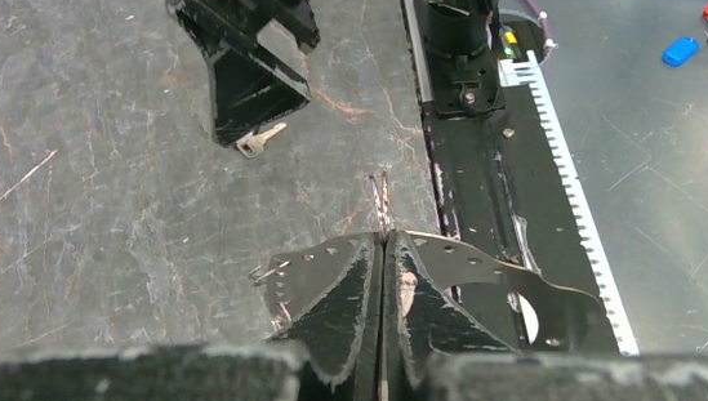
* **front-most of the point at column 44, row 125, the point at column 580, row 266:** point at column 580, row 266
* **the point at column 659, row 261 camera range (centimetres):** 44
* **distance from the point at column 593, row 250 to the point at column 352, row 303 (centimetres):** 41
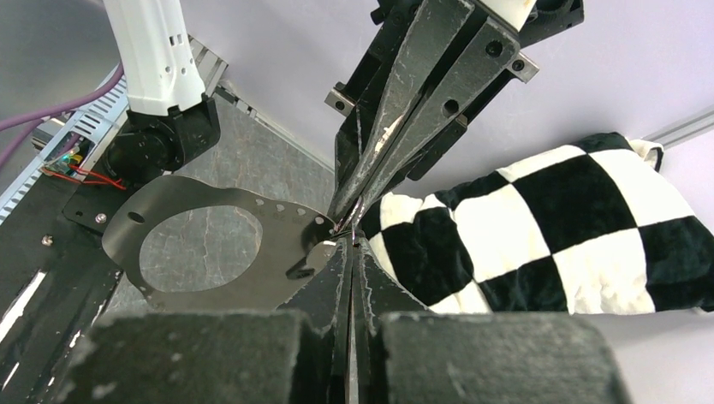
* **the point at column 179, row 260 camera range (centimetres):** 47
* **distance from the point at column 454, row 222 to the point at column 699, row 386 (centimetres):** 45
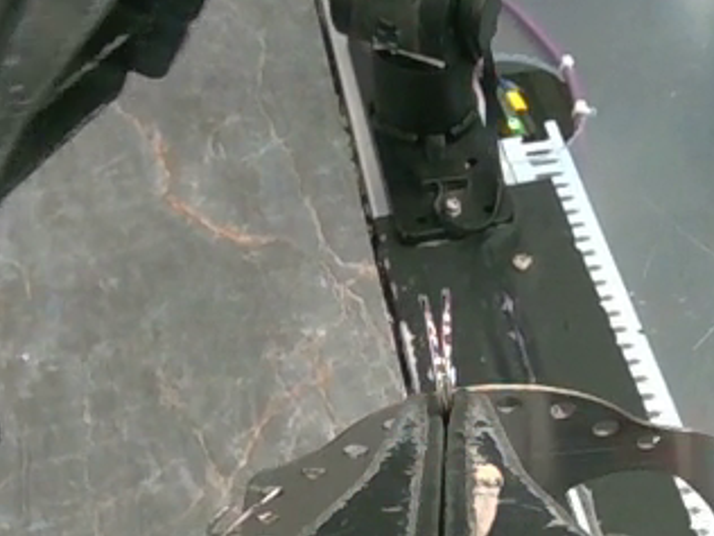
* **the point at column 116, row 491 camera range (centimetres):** 48
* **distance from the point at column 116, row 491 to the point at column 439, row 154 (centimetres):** 26
